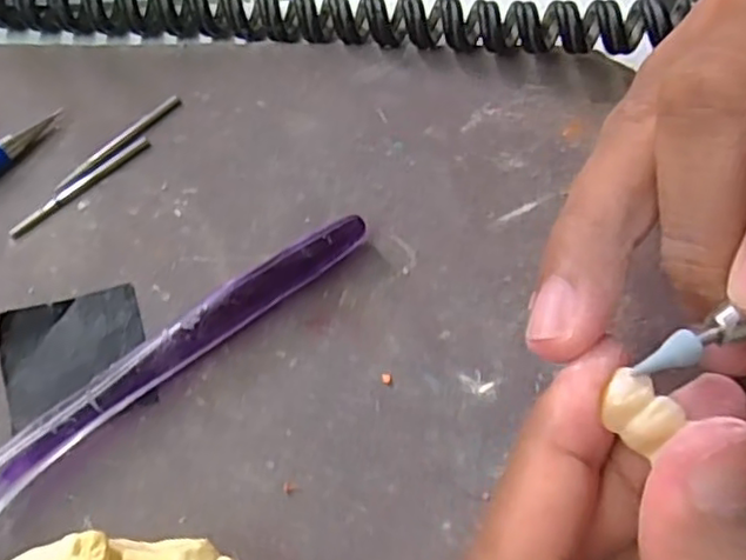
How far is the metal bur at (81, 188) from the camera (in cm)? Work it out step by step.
Endpoints: (10, 235), (147, 139)
Real size ≈ 4.5 cm
Apparent size = √((147 − 10)² + (235 − 139)²) = 167 px
Focal length ≈ 740 px
Depth = focal length × real size ÷ apparent size = 740 × 4.5 ÷ 167 = 19.9 cm
